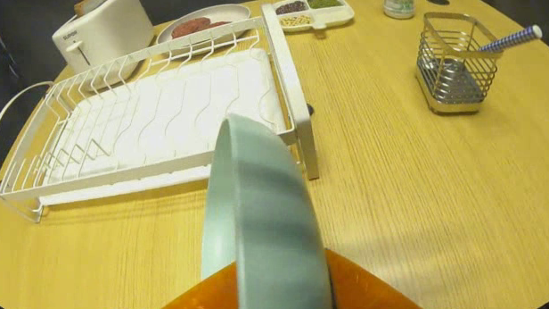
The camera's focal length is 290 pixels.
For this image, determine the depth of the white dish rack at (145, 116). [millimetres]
Roughly 396 mm from the viewpoint.

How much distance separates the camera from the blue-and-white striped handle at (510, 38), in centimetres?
18.6 cm.

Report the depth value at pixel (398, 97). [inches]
Estimated at 12.8 in.

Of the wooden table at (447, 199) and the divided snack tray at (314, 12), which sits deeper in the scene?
It would be the divided snack tray.

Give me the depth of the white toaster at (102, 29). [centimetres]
About 39.0 cm.

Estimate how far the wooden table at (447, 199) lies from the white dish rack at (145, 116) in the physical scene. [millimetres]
398 mm

